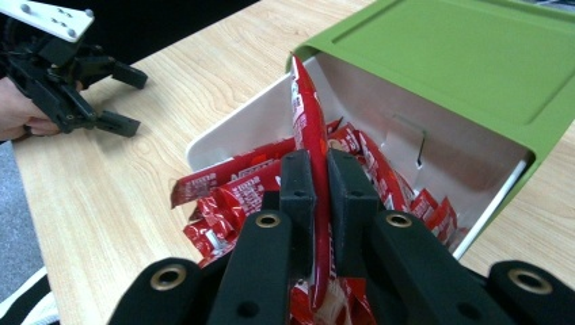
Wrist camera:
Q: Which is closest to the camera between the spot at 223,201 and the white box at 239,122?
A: the spot at 223,201
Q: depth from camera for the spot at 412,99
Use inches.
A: 7.2 in
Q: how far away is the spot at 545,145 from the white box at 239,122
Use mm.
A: 150 mm
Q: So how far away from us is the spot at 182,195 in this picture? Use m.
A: 0.172 m
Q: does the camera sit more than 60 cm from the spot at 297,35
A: no
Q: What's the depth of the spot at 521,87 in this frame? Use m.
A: 0.146 m
